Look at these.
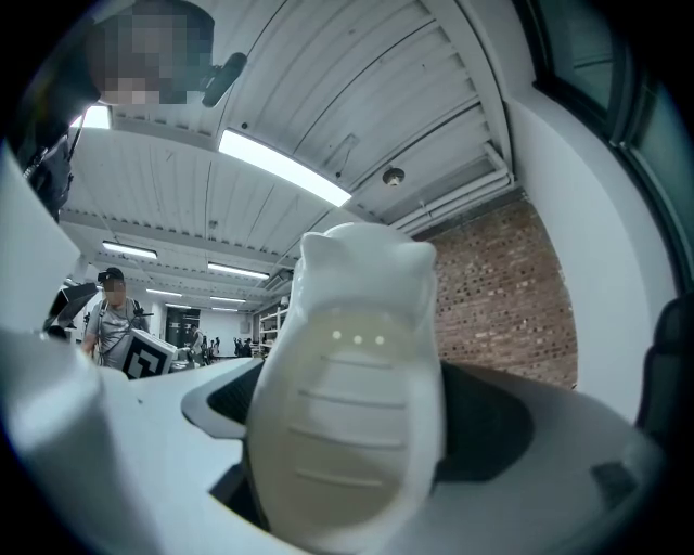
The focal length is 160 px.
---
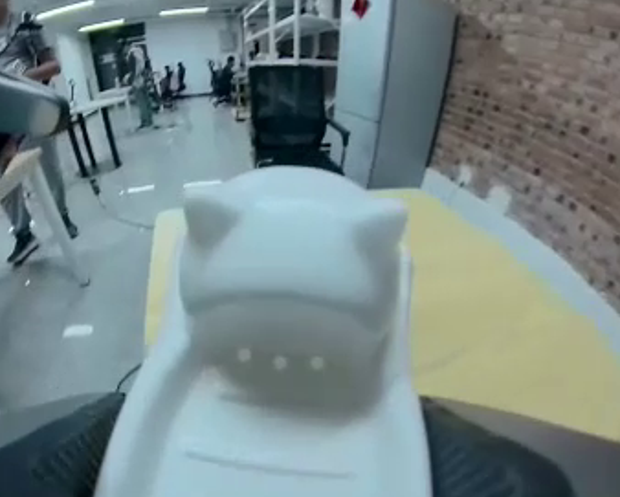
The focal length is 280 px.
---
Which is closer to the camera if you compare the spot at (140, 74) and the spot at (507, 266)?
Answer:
The spot at (507, 266)
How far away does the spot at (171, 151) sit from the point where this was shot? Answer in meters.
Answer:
2.98 meters
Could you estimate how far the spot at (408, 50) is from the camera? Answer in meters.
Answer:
1.38 meters
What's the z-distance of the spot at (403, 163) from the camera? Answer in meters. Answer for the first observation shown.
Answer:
1.44 meters
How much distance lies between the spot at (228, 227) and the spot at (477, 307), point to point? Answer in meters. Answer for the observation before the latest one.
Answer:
3.39 meters
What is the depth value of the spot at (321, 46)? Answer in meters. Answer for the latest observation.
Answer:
3.06 meters
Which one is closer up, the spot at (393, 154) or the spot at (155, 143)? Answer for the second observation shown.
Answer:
The spot at (393, 154)
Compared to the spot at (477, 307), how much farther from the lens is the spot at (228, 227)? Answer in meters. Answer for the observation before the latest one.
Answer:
0.58 meters
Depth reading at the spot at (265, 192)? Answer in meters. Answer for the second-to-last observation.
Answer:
1.63 meters
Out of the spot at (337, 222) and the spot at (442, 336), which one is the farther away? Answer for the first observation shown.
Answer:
The spot at (337, 222)
